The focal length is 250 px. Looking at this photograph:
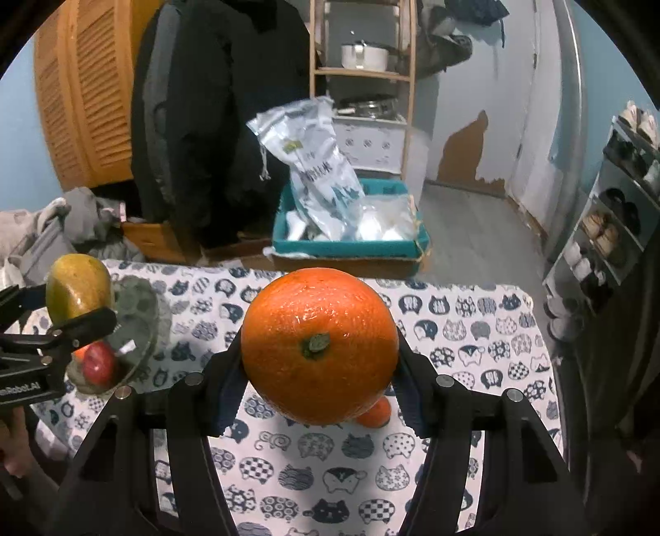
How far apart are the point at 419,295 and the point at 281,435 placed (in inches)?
11.62

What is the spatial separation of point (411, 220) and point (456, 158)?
1.260 metres

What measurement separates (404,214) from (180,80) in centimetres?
62.1

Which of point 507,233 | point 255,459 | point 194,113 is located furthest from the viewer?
point 507,233

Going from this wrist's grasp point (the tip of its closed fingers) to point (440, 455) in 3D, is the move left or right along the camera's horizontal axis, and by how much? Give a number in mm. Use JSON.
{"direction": "right", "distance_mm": 28}

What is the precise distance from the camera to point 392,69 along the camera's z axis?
63.4cm

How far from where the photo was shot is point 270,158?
1.886 feet

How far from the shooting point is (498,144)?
1221 millimetres

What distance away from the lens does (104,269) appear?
0.139m

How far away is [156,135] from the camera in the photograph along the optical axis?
498 millimetres

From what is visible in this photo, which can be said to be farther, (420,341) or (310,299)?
(420,341)

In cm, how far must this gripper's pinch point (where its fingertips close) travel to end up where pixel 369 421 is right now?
19.6

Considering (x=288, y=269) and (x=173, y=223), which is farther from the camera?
(x=173, y=223)

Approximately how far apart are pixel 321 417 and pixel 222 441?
266 mm

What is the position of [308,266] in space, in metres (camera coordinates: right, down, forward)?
(-0.024, -0.002, 0.579)

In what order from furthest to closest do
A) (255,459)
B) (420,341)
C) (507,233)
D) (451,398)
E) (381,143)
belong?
1. (507,233)
2. (381,143)
3. (420,341)
4. (255,459)
5. (451,398)

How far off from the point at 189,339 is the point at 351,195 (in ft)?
1.651

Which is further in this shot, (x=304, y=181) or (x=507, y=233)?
(x=507, y=233)

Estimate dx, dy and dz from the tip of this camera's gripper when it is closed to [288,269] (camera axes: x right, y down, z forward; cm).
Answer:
(-7.4, -3.1, 46.8)

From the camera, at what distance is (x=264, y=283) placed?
42.1 cm

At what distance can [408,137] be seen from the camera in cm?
64.3

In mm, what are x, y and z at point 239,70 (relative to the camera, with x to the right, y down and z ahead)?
(-190, -467, 452)

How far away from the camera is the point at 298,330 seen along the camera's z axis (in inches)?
3.01

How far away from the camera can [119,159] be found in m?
0.637

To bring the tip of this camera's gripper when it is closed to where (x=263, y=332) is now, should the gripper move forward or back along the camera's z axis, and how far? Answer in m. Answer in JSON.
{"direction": "back", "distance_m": 0.048}

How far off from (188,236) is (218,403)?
3.286 ft

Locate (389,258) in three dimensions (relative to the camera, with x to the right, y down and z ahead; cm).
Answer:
(15.8, -1.9, 55.9)
